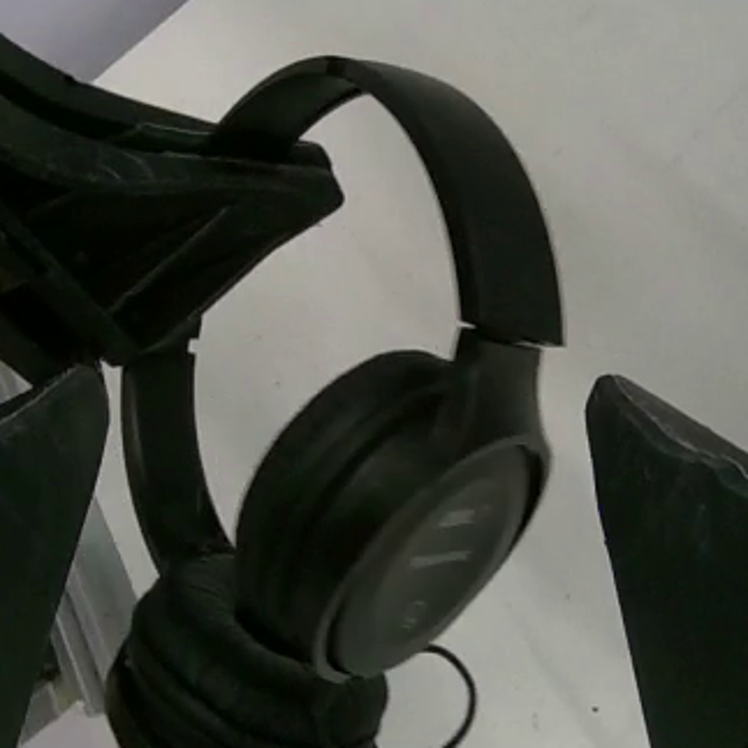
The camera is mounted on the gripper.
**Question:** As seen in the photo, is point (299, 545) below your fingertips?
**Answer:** Yes.

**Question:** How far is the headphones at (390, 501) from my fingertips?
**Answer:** Around 0.027 metres to the headphones at (390, 501).

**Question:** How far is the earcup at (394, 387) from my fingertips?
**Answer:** Around 0.029 metres to the earcup at (394, 387).

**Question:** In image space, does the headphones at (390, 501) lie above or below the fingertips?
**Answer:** In the picture, the headphones at (390, 501) is below the fingertips.

